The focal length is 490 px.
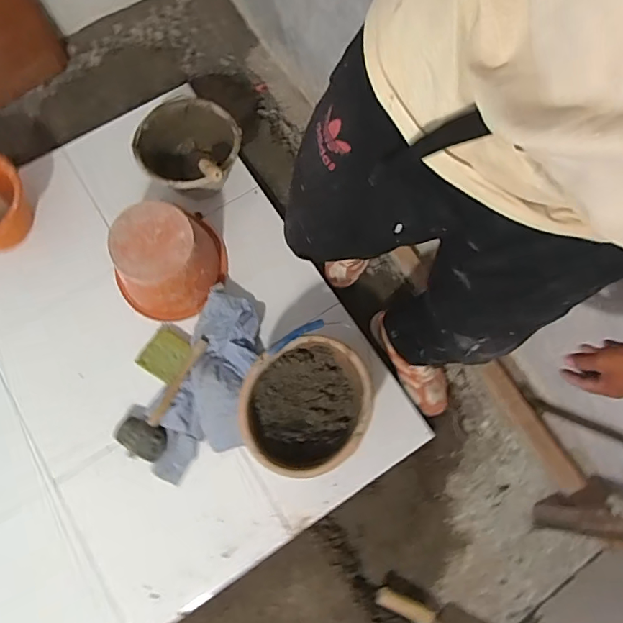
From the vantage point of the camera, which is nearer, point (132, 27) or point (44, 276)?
point (44, 276)

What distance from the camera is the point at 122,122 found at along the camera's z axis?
143.8 centimetres

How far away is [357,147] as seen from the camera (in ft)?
1.818

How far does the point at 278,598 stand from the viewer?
3.556ft

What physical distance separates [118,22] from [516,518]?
189.2 cm

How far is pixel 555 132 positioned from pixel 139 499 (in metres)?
1.165

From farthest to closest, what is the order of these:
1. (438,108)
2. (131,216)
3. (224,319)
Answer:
(224,319), (131,216), (438,108)

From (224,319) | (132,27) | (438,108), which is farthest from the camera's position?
(132,27)

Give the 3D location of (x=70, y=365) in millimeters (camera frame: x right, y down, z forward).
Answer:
(-622, 138, 1265)

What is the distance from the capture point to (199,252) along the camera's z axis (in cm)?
112.6

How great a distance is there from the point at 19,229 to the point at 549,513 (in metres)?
1.523

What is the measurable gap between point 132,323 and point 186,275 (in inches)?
13.14

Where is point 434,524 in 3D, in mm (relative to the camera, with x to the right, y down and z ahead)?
(297, 517, 1187)

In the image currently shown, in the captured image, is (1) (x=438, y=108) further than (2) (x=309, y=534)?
No

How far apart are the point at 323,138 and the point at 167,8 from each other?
1399 mm

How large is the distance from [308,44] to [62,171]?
768 mm

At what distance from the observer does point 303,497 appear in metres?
1.146

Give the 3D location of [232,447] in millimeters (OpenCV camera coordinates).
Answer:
(-185, 319, 1147)

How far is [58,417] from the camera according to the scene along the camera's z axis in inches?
47.49

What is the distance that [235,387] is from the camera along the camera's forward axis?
113.6cm

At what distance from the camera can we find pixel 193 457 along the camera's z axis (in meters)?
1.147

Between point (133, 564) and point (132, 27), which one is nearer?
point (133, 564)

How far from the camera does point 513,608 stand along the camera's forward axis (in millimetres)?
1137
